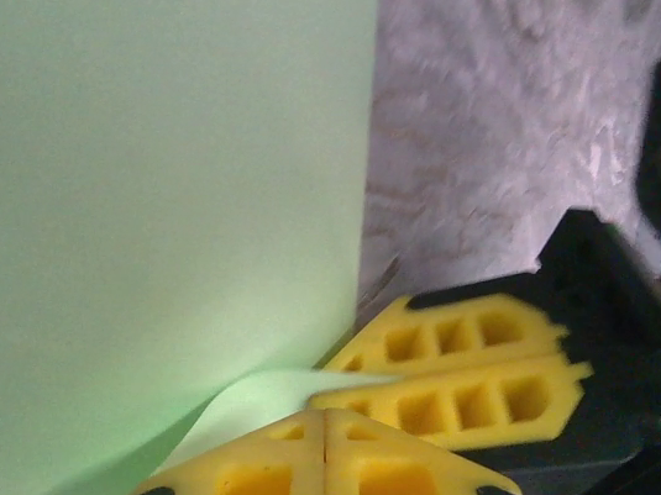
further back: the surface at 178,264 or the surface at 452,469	the surface at 178,264
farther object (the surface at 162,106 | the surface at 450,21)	the surface at 450,21
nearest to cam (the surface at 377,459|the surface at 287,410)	the surface at 377,459
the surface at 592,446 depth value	0.099 meters
